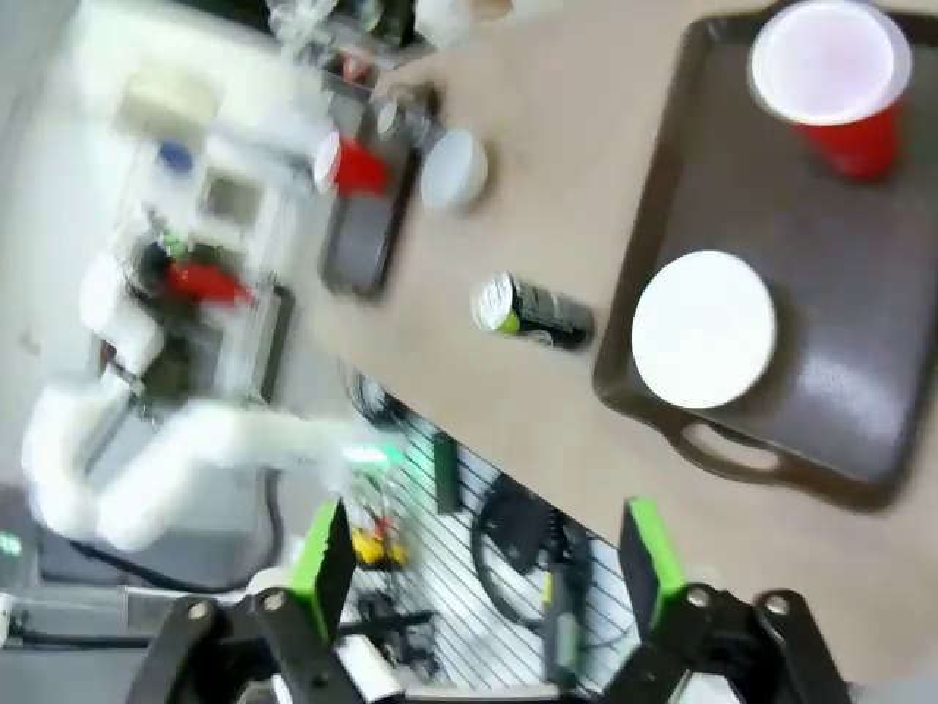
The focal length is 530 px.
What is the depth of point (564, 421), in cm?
52.3
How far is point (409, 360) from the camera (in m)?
0.773
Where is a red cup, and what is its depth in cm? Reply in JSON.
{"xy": [343, 165], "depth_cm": 87.6}
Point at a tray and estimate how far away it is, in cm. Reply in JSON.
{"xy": [842, 250], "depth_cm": 31.8}
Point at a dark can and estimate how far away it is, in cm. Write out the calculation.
Position in the image: (509, 307)
Endpoints: (527, 337), (539, 287)
Size in pixels = √((539 - 527)² + (337 - 287)²) = 51 px
Actual size ≈ 4.5 cm
Distance from the camera = focal length · actual size / size in pixels = 530 · 4.5 / 51 = 46.8 cm
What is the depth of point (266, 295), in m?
4.253
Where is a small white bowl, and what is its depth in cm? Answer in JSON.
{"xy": [455, 175], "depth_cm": 67.2}
